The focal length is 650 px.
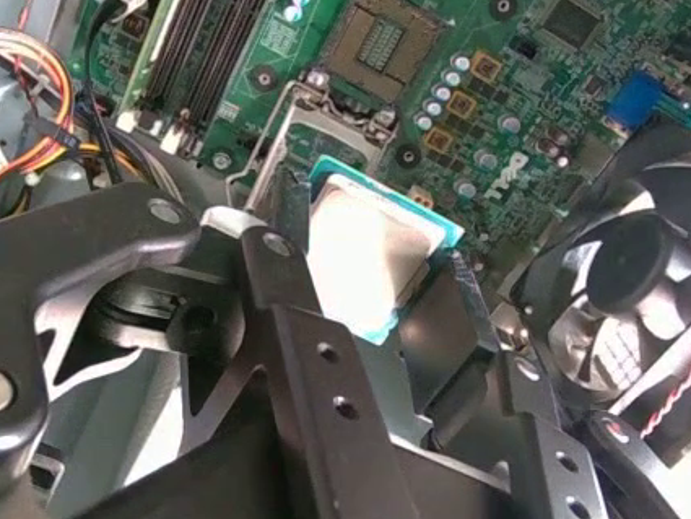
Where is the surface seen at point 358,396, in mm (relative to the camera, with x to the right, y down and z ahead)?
(2, 18, 83)

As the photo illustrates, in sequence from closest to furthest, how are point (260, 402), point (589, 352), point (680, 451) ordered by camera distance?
1. point (260, 402)
2. point (680, 451)
3. point (589, 352)

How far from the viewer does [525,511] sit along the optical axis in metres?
0.08

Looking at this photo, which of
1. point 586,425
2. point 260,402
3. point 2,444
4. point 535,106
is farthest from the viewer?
point 535,106

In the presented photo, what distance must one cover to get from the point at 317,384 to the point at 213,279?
0.109 ft

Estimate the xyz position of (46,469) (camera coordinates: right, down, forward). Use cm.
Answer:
(-10.0, 7.0, 20.7)

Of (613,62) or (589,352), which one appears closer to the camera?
(589,352)

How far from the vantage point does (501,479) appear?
95mm

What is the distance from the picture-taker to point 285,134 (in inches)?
11.40

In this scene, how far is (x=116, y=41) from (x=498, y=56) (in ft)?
0.54

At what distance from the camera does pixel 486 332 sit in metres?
0.13

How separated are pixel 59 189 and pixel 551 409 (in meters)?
0.28

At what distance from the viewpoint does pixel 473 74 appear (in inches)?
11.11

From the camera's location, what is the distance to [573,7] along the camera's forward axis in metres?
0.28

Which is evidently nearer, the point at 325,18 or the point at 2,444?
the point at 2,444

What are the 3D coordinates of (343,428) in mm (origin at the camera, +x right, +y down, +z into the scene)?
(0, 20, 75)

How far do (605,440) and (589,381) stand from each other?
0.12m

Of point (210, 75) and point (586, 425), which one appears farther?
point (210, 75)

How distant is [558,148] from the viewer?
29.9 centimetres

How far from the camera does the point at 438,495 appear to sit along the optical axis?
84 millimetres

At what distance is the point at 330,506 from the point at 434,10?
25.3cm

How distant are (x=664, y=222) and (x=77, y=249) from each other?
0.19 m

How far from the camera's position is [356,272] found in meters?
0.15
